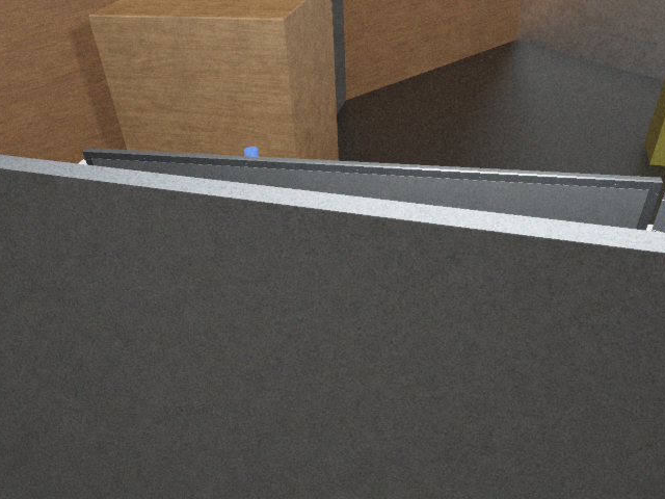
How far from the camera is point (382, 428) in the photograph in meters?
0.515

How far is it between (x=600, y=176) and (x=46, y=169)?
0.477 m

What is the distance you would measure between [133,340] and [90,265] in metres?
0.092

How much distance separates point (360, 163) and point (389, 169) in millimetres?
30

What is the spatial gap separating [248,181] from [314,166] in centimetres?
7.6

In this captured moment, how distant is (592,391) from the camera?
41.6 centimetres

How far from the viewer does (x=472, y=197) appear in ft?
1.870

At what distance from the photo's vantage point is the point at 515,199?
1.844ft

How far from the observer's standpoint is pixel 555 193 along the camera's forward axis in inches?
21.68

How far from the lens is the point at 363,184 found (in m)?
0.586

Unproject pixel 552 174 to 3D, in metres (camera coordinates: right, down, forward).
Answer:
(0.200, -0.069, 0.543)

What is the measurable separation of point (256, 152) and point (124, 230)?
2.781 ft

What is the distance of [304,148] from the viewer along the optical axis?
2.139 metres

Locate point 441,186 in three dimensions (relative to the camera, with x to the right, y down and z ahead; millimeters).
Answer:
(105, -61, 570)

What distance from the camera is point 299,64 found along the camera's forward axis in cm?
196.2

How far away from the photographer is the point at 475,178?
21.95 inches

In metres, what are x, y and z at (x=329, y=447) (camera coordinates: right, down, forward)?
(-0.003, 0.191, 0.559)
